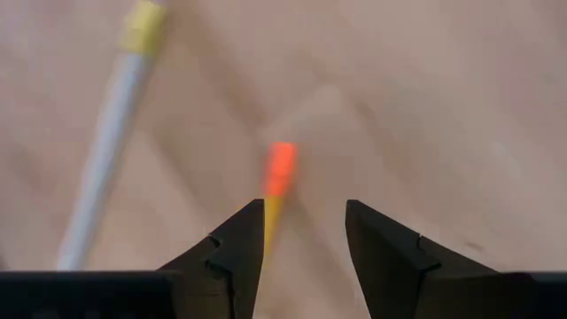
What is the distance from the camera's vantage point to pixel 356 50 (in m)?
0.123

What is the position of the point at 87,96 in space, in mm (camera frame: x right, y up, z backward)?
(-108, 36, -158)

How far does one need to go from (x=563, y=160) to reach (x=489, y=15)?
62 mm

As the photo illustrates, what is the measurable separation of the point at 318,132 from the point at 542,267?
0.344ft

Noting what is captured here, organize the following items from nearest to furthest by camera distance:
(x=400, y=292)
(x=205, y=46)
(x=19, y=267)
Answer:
(x=400, y=292)
(x=205, y=46)
(x=19, y=267)

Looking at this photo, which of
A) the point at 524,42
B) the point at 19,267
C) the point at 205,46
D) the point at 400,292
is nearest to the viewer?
the point at 400,292

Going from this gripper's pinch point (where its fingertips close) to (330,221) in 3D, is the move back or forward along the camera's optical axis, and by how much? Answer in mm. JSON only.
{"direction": "forward", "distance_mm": 23}

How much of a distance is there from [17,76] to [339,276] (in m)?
0.213

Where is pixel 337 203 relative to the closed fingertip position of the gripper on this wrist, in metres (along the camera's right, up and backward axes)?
(0.015, -0.001, -0.022)

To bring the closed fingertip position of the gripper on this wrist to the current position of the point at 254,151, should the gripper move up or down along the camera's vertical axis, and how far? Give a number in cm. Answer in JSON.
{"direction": "up", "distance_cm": 2.3}

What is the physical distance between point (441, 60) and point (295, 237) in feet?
0.325

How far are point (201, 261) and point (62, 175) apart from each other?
15.5cm

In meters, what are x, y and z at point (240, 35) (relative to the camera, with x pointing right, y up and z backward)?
(-0.019, 0.058, -0.134)

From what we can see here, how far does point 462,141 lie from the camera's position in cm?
11.6

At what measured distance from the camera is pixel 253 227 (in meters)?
0.081

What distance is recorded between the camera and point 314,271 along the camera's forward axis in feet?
0.448

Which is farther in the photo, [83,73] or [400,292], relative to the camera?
[83,73]

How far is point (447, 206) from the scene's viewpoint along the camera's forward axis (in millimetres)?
120

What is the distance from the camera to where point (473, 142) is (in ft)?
0.379

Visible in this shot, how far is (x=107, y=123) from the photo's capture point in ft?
0.513

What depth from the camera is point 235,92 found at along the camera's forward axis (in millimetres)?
137

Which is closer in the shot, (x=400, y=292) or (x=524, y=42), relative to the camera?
(x=400, y=292)

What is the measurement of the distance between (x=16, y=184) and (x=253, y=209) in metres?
0.176

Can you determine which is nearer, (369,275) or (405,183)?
(369,275)

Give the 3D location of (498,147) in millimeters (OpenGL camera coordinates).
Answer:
(86, 5, -113)

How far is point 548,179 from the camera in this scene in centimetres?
11.1

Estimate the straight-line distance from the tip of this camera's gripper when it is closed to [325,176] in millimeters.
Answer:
26
